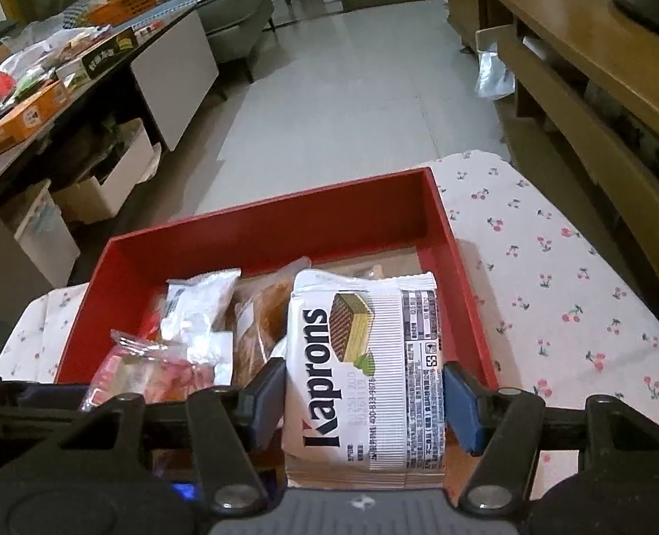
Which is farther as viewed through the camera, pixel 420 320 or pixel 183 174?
pixel 183 174

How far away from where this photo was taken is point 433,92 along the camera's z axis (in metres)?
1.171

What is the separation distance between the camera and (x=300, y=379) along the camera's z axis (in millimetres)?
138

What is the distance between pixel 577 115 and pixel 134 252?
18.88 inches

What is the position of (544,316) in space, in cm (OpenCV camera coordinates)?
(15.4, 3.6, 28.2)

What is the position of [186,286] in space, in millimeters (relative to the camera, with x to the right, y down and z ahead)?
(-121, 16, 351)

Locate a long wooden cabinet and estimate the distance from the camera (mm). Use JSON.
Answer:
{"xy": [647, 111], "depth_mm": 244}

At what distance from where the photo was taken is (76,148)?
0.826 metres

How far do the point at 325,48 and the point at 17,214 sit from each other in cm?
149.3

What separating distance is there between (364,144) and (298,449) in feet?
3.255

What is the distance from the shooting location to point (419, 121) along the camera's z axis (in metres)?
1.070

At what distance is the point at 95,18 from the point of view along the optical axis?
4.332 feet

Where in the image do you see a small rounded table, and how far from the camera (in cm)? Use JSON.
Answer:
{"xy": [578, 272], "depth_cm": 29.9}

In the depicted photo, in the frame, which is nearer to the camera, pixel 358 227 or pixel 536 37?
pixel 358 227

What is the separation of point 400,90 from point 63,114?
95.4cm

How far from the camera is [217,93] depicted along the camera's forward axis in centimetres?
153.1

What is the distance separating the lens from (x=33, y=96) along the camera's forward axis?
60.0 cm

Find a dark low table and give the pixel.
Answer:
(110, 78)

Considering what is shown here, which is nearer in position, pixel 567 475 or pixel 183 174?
pixel 567 475

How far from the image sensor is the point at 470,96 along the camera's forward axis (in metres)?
1.111
